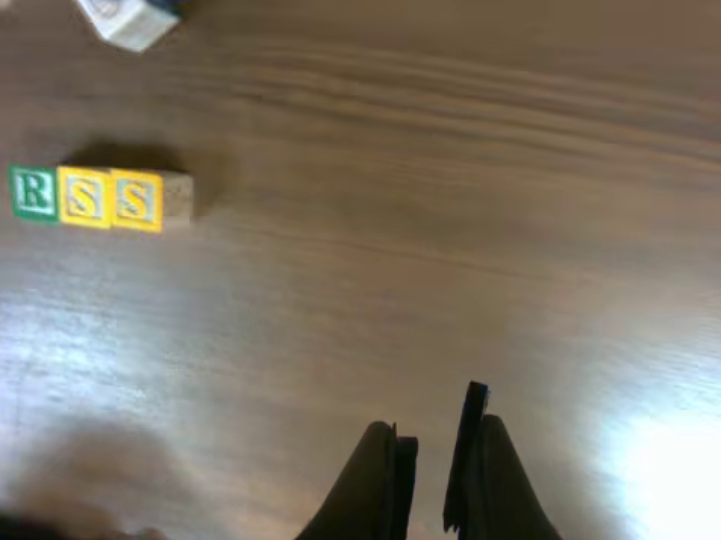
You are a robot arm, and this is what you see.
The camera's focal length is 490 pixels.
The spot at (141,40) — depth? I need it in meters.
~0.273 m
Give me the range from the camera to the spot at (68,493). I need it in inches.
~14.6 in
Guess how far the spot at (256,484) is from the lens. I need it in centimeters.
~33.1 cm
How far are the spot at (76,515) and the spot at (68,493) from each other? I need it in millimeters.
~17 mm
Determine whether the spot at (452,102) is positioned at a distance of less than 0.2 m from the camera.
no
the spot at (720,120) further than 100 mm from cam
yes
